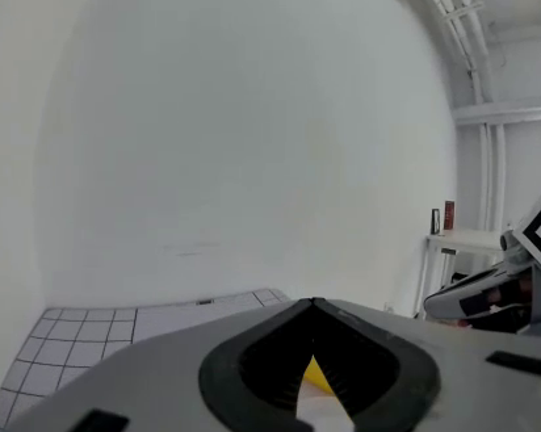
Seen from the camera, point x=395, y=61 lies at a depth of 0.795 m.
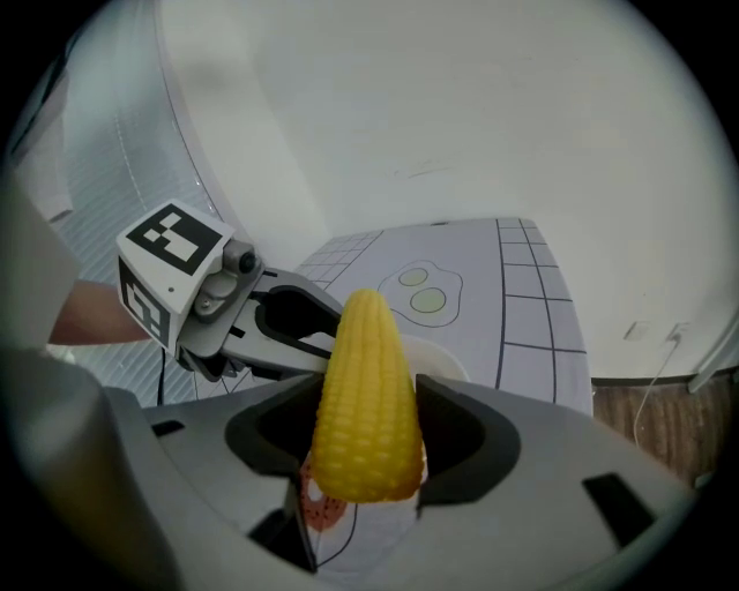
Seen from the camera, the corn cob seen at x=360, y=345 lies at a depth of 0.097 m.
